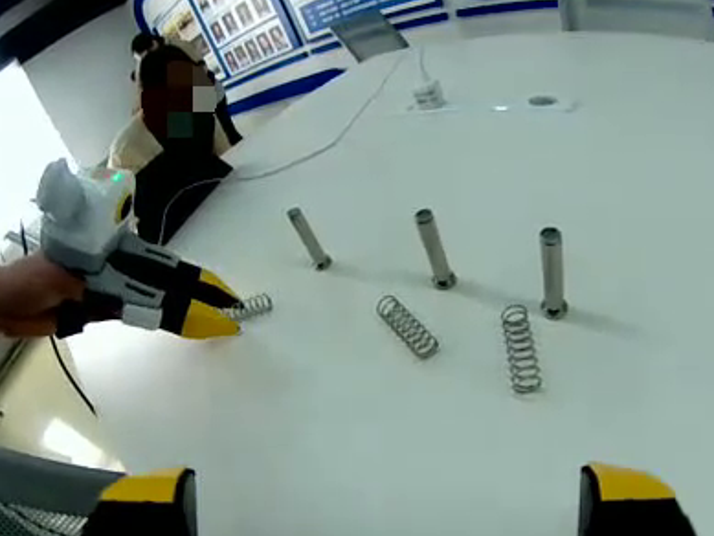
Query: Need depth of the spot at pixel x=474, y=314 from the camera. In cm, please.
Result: 22.9
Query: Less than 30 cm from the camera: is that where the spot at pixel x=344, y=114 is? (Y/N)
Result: N
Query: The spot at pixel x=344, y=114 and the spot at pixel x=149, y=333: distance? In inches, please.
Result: 20.0
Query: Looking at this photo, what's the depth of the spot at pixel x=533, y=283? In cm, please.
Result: 22.8
